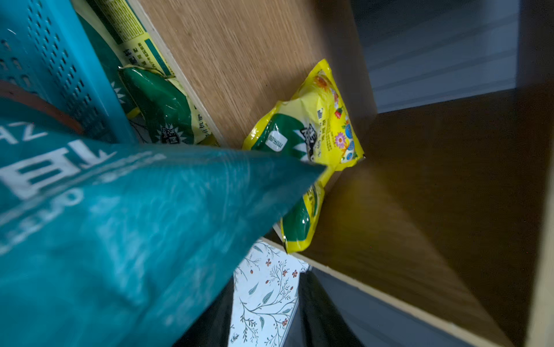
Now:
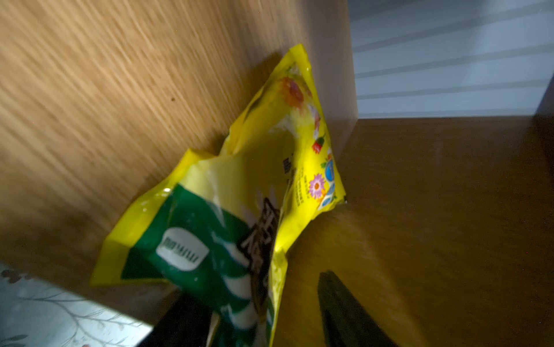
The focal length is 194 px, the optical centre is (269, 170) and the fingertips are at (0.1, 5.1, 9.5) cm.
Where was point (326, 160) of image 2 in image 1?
[345, 124]
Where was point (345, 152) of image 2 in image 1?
[368, 134]
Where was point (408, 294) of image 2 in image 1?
[406, 200]
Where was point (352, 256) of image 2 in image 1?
[368, 189]
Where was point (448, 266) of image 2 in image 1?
[435, 182]
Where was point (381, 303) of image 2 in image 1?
[386, 206]
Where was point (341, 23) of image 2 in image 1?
[357, 54]
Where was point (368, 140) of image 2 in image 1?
[384, 125]
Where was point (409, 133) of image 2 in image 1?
[415, 116]
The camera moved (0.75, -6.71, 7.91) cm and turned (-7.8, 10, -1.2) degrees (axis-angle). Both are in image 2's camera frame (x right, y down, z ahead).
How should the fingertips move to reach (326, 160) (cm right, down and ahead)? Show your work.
Same point in image 1: (345, 124)
Lens distortion: small, but non-square pixels can throw off triangulation
Estimated depth ~ 12.6 cm
Right of the camera = (x - centre x) * depth / focal length = (326 - 269) * 12.6 / 194 = 3.7 cm
Down from the camera = (y - centre y) * depth / focal length = (160 - 170) * 12.6 / 194 = -0.6 cm
From the fingertips = (right, down, depth) - fingertips = (3.7, -0.6, 12.6) - (0.1, 5.1, 9.5) = (3.6, -5.7, 3.1) cm
Is that point where the fingertips would close? no
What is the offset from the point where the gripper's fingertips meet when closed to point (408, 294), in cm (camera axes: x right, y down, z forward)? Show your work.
Same point in image 1: (406, 200)
Lens distortion: small
Without the rotation = (406, 200) rotated by (7.8, -10, 1.2) degrees = (359, 174)
Disparity in y = 174 - 294 = -120 px
Pixels from centre = 174 - 170 = 4 px
Depth = (focal length * move down - pixels from centre * move ahead) / disparity = (194 * (-6.71) - 4 * 7.91) / (-120) = (-1301.74 - 31.64) / (-120) = -1333.38 / (-120) = 11.1 cm
Right of the camera ~ 8.0 cm
Down from the camera ~ 6.6 cm
From the fingertips = (right, down, depth) - fingertips = (8.0, 6.6, 11.1) - (0.1, 5.1, 9.5) = (7.9, 1.5, 1.6) cm
Is that point where the fingertips would close? no
